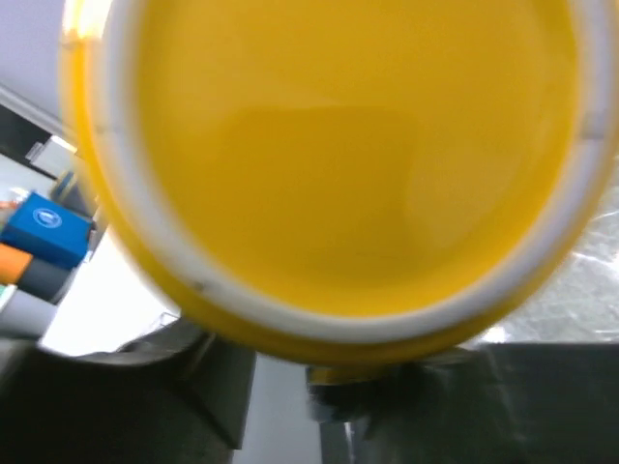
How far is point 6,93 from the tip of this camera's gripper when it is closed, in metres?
1.22

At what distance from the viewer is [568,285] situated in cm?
40.5

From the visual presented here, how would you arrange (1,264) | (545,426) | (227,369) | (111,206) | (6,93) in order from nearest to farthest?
(545,426), (111,206), (227,369), (6,93), (1,264)

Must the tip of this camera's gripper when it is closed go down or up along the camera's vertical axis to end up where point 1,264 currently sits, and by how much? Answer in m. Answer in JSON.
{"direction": "down", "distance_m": 0.083}

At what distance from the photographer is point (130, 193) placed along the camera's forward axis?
48 mm

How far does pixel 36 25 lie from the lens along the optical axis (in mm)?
889

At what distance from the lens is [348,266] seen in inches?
2.13

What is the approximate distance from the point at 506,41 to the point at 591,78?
1.2 cm

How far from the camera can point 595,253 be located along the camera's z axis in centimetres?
40.2

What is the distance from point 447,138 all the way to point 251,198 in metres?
0.03

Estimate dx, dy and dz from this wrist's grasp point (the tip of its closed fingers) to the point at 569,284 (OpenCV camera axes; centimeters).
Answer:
(27.7, 4.1, 25.6)

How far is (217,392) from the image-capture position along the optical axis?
74 mm

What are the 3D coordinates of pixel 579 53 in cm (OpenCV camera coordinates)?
(3.5, -2.3, 4.9)

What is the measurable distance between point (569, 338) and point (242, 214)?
43.6 centimetres

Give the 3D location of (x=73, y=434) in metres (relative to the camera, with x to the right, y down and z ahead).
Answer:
(-0.024, 0.020, 0.036)

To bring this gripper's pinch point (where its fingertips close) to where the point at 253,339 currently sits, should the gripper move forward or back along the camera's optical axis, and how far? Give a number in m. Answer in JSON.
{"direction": "back", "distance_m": 0.095}

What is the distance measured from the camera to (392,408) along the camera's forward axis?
5.4 cm

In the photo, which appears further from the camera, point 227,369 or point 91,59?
point 227,369

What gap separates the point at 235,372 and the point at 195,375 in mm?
30

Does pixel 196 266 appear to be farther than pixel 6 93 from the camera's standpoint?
No

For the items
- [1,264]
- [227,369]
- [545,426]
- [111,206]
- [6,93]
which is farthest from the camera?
[1,264]

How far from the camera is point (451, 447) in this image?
3.8cm

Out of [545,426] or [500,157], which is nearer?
[545,426]

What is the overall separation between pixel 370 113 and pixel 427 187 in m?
0.01

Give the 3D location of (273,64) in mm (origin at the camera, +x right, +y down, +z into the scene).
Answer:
(-6, -22, 49)

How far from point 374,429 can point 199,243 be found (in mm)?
45

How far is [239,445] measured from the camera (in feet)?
0.31
